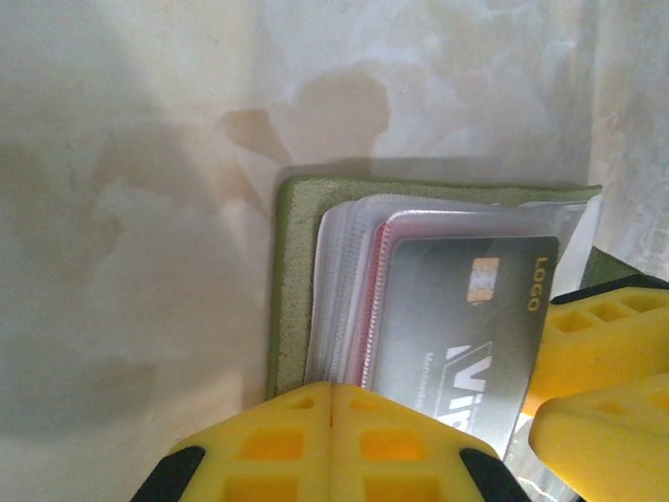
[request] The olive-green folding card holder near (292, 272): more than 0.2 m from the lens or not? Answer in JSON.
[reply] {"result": false}
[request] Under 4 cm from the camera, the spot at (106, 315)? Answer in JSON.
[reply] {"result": false}
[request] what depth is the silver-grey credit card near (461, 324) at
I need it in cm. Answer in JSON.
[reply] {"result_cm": 9.8}
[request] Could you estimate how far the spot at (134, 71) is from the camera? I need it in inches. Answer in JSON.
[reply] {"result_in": 2.3}
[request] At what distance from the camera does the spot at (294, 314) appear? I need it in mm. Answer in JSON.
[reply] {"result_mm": 86}
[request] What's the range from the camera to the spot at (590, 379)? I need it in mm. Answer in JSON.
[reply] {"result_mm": 122}
